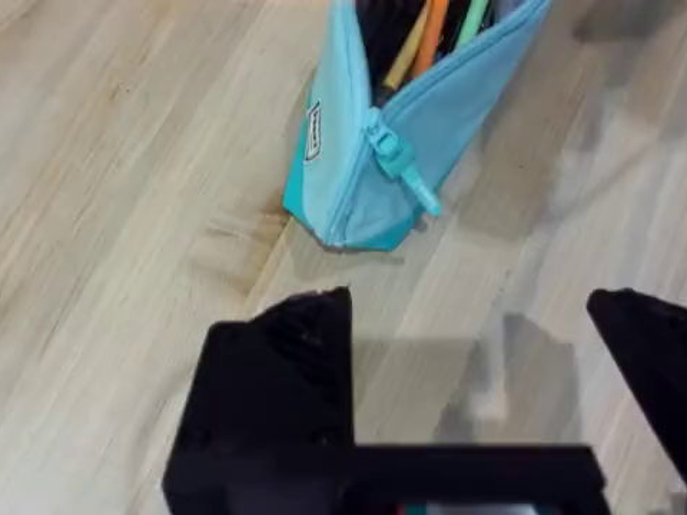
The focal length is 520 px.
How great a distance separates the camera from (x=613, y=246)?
330 mm

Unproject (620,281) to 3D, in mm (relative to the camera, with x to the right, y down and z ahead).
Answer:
(174, 15, 324)

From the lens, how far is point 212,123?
1.140 ft

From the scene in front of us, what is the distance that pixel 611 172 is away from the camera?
341mm

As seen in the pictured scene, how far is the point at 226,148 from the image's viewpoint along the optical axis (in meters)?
0.344

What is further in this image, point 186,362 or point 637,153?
point 637,153

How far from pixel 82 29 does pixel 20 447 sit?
0.273 metres

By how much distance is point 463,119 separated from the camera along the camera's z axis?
0.956 ft

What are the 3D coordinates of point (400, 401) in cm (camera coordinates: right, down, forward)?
(3.4, 8.5, 30.8)

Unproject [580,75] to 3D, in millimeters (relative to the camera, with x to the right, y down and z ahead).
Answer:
(163, -125, 357)

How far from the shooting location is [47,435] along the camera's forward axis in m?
0.304

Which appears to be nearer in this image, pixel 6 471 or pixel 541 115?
pixel 6 471

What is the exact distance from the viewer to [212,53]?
0.359 meters

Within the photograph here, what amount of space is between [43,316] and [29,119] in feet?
0.434

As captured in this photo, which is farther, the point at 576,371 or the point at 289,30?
the point at 289,30

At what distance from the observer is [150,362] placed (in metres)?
0.313

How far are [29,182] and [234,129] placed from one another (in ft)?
0.440

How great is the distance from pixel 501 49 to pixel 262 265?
18.2cm

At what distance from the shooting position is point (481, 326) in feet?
1.044

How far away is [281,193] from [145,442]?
0.169 metres

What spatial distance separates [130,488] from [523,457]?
0.264m
